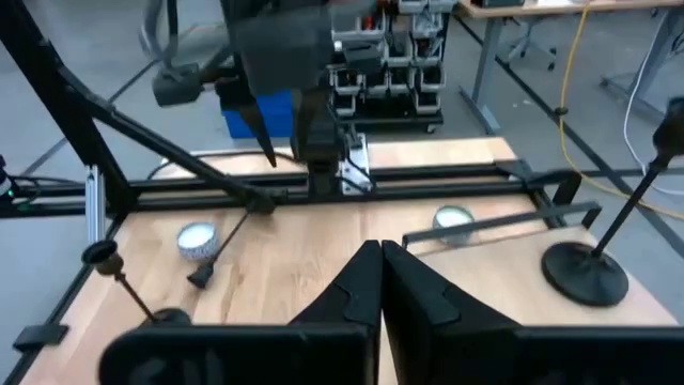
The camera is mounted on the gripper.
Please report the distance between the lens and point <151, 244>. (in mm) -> Estimated at 569 mm.
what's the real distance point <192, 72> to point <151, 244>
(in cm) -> Best guess: 40.4 cm.
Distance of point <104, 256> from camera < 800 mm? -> Yes.
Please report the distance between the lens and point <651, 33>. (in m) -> 3.535 m.
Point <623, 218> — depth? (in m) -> It's 0.264 m away.
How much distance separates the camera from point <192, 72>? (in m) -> It's roughly 0.267 m from the lens.
